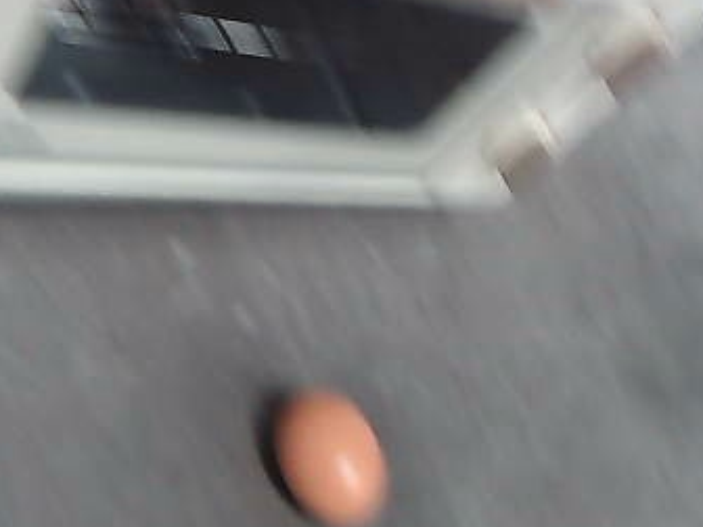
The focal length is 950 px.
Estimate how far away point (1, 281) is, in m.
0.394
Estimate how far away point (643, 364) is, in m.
0.614
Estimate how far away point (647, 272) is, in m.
0.680
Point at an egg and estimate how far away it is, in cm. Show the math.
Position in the image: (327, 448)
Edges: (282, 479), (378, 441)
Span in the image = sqrt((378 - 282)**2 + (479 - 441)**2) = 103 px
Actual span ~ 4.5 cm
Distance from the camera = focal length * actual span / span in the image = 950 * 4.5 / 103 = 41.5 cm
